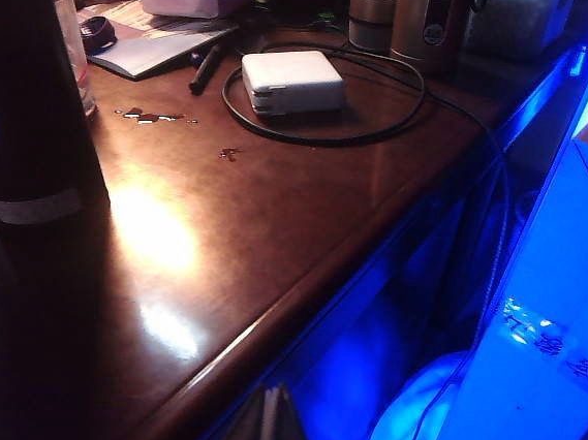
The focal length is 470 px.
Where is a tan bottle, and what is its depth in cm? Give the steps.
Position in the image: (430, 17)
Endpoints: (396, 6), (466, 20)
Size in the image = sqrt((466 - 396)**2 + (20 - 6)**2) = 71 px
Physical size ~ 7.0 cm
Depth = focal length * physical size / size in the image = 470 * 7.0 / 71 = 46.3 cm
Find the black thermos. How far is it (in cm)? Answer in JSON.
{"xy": [30, 99], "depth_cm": 23.0}
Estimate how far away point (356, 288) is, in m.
0.284
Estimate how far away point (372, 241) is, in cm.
29.0
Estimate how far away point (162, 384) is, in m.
0.203
